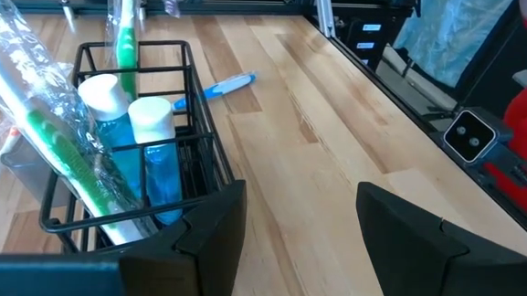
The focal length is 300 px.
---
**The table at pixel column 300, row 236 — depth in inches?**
approximately 9.1 in

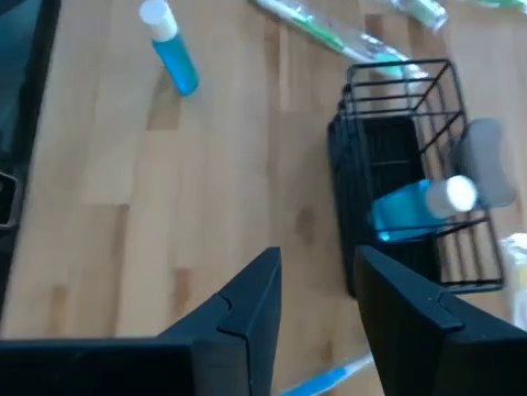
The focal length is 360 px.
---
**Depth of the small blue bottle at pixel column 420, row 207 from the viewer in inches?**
approximately 9.3 in

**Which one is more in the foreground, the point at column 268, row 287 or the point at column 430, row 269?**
the point at column 268, row 287

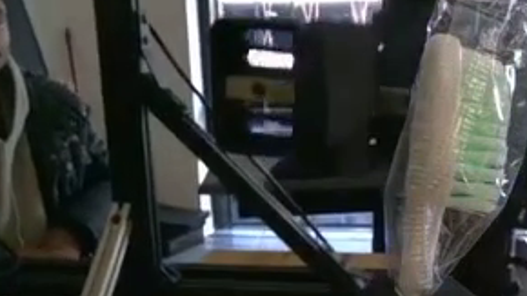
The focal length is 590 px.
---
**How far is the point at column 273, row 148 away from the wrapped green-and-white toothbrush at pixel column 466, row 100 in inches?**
approximately 6.0 in

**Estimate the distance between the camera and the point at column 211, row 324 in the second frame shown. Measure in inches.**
approximately 2.4 in

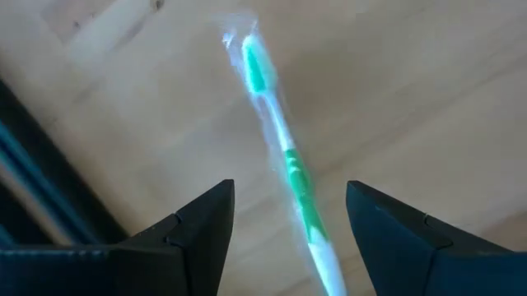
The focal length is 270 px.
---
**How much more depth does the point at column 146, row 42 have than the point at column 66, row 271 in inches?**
approximately 5.1 in

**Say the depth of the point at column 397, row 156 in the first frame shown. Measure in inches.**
approximately 12.3 in

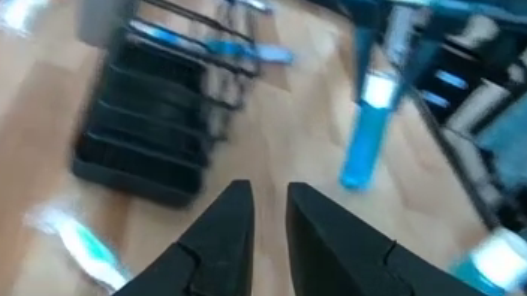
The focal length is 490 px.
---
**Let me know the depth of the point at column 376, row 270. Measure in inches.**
approximately 2.7 in

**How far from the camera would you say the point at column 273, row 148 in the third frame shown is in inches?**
approximately 10.0 in

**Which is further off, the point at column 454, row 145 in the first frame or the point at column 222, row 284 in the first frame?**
the point at column 454, row 145 in the first frame

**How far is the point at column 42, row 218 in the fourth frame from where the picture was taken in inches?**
approximately 7.5 in

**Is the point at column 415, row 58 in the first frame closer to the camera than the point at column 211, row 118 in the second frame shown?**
no

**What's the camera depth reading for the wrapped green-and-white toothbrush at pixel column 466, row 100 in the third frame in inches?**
approximately 4.1 in

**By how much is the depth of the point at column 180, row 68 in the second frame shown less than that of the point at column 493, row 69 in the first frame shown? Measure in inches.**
55.8 in

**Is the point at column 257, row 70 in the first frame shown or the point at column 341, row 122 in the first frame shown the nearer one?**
the point at column 341, row 122 in the first frame shown

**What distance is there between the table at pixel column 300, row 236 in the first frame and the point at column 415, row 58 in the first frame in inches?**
approximately 95.8 in

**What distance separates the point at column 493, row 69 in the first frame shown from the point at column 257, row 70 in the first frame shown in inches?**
approximately 77.0 in

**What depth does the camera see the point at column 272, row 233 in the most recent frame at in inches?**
approximately 12.5 in

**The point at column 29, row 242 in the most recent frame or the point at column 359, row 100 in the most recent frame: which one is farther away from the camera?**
the point at column 359, row 100 in the most recent frame

